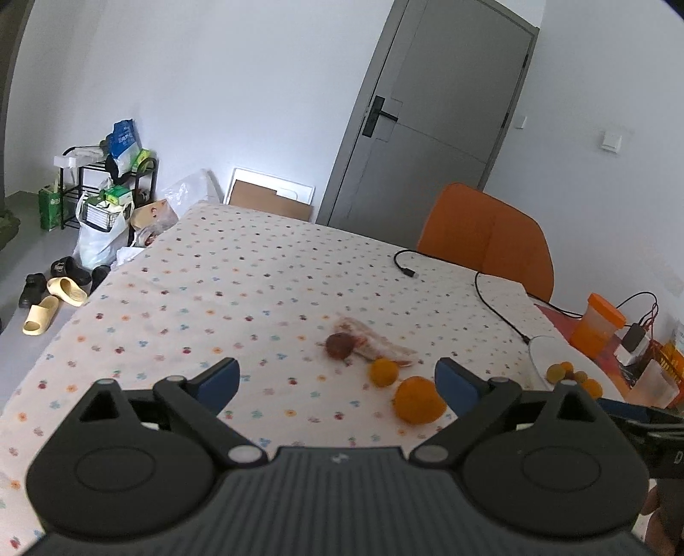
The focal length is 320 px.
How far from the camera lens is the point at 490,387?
9.4 cm

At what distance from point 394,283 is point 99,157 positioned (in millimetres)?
1800

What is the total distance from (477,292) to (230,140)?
152.1 centimetres

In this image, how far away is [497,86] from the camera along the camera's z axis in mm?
1424

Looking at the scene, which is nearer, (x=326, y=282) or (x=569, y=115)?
(x=326, y=282)

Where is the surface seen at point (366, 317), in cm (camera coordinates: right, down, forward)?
(2.9, 3.5, 35.9)

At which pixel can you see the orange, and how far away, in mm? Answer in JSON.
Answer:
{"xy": [419, 400], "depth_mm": 229}

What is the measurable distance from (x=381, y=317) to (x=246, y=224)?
26.0 centimetres

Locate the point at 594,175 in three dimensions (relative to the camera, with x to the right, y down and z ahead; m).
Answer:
(1.024, -0.447, 0.922)

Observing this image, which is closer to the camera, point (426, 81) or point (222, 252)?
point (222, 252)

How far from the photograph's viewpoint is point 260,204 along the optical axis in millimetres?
1633

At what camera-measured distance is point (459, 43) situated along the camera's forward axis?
1.299 metres

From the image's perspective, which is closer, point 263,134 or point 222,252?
point 222,252

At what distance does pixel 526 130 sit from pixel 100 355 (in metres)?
1.920

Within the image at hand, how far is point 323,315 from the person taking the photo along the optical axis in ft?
1.096

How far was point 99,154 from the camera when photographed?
128.6 cm

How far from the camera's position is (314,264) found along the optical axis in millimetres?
431

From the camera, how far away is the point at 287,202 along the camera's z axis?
5.424 ft
